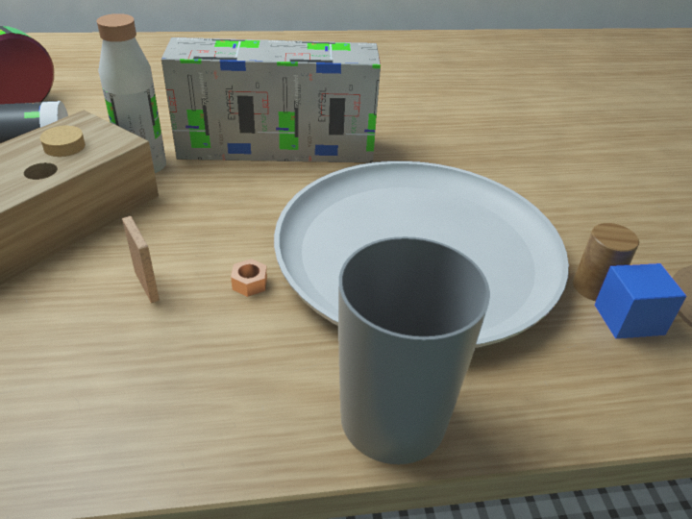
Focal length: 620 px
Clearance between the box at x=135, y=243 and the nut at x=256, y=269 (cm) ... 5.4
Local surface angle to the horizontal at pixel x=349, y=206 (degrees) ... 0
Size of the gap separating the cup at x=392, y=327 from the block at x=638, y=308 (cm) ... 14.8
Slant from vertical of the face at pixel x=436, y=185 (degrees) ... 66
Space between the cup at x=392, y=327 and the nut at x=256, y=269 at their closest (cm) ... 11.2
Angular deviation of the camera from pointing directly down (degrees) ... 50
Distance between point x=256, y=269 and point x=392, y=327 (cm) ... 14.1
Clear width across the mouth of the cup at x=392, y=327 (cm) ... 7.5
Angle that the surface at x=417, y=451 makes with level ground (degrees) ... 86
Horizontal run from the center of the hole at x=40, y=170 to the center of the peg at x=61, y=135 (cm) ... 3.9
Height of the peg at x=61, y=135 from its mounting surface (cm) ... 1.1
